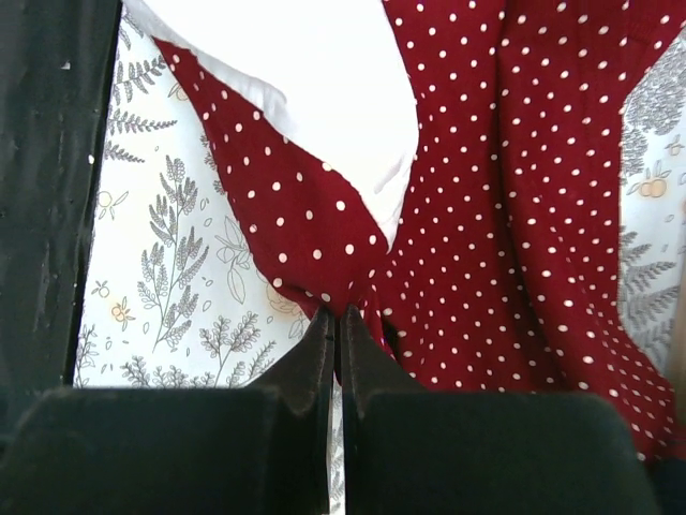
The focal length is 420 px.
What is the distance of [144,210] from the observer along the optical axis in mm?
235

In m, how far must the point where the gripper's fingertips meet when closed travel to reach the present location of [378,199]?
0.05

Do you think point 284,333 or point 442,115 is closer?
point 442,115

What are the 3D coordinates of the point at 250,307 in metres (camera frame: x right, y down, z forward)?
(-0.054, 0.026, 0.243)

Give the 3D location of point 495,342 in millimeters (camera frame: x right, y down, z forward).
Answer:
(83, 44, 228)

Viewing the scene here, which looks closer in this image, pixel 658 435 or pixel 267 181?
pixel 267 181

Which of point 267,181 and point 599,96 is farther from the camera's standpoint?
point 599,96

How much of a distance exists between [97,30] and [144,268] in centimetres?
13.2

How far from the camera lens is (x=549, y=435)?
0.03 m

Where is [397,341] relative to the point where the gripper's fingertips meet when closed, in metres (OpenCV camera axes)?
(0.029, 0.021, 0.066)

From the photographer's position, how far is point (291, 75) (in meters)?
0.16

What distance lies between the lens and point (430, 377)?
22.4 centimetres

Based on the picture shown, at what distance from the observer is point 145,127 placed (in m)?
0.23

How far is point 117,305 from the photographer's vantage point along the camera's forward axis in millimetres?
238

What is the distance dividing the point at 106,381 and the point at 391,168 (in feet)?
0.67

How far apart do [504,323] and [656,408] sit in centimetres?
9.2

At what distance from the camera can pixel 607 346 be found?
21.6 cm

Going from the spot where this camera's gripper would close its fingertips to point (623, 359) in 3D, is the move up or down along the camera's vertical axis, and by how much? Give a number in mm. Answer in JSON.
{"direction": "down", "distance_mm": 33}

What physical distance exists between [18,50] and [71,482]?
28.0cm

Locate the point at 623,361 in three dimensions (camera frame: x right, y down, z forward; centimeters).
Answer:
(14.9, 5.3, 22.2)

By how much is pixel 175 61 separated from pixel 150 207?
0.08 meters

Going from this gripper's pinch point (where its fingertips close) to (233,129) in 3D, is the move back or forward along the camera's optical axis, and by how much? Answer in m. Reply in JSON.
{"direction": "forward", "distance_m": 0.033}

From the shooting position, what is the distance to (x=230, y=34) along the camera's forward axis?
0.555ft

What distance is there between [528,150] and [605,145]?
0.140 ft

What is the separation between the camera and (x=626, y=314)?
26.0cm
